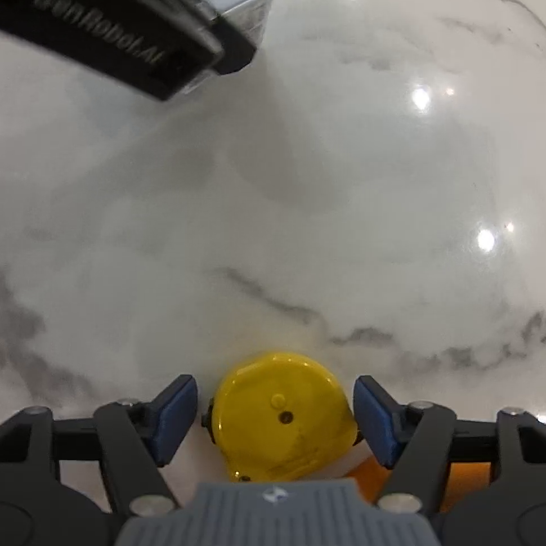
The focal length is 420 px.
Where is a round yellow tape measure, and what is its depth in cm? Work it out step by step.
Position in the image: (282, 417)
Edge pixels: (216, 443), (341, 389)
Apparent span = √((341 - 216)² + (443 - 389)²) = 136 px
Actual span ≈ 4.6 cm
Depth = focal length × actual span / apparent span = 420 × 4.6 / 136 = 14.2 cm
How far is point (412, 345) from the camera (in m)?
0.177
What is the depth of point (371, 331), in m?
0.174
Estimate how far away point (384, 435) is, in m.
0.101
